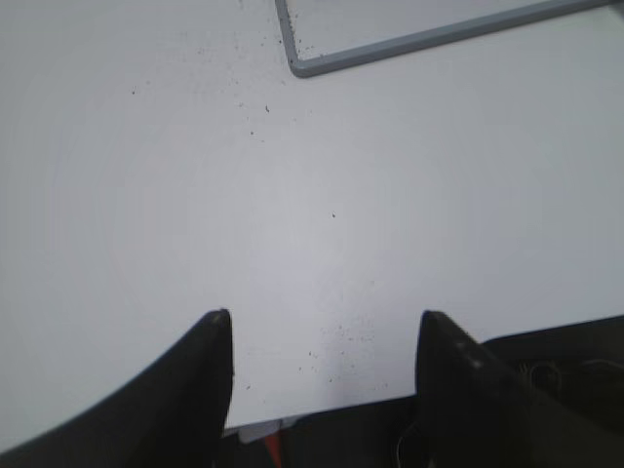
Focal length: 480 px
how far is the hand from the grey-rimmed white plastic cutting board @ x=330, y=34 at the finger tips The fingertips are 0.296 meters from the grey-rimmed white plastic cutting board @ x=330, y=34.
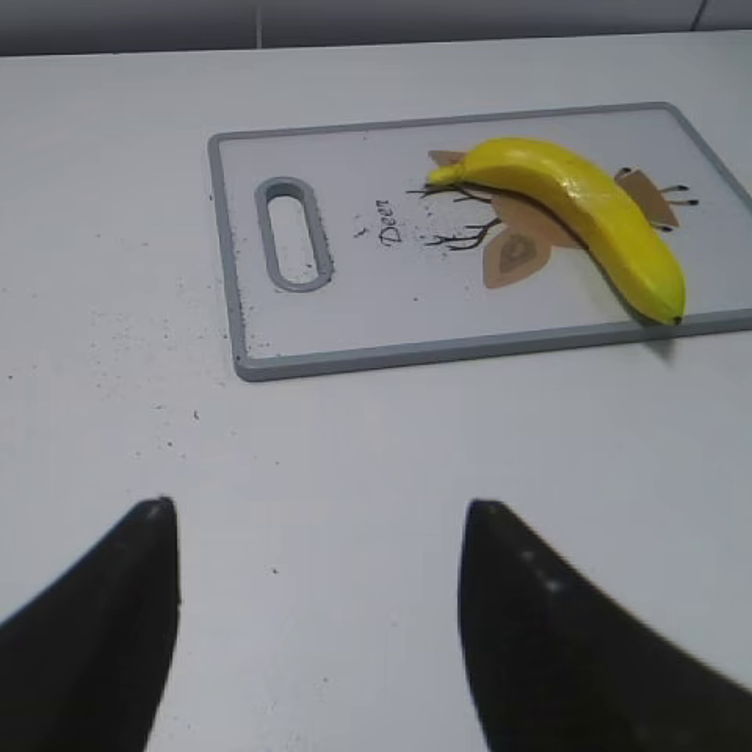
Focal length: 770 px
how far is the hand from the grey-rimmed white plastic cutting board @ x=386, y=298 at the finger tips The fingertips are 0.354 meters from the grey-rimmed white plastic cutting board @ x=386, y=298.
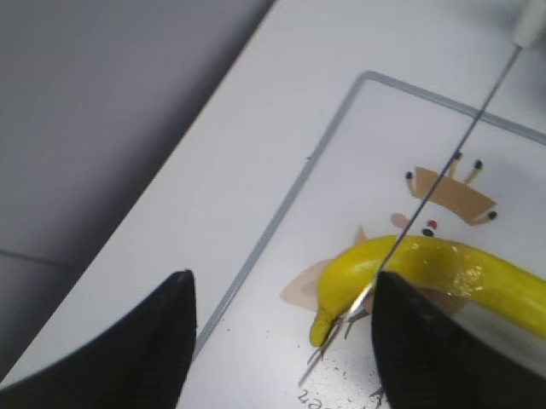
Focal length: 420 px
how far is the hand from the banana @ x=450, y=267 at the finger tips The fingertips are 0.187 meters from the banana @ x=450, y=267.
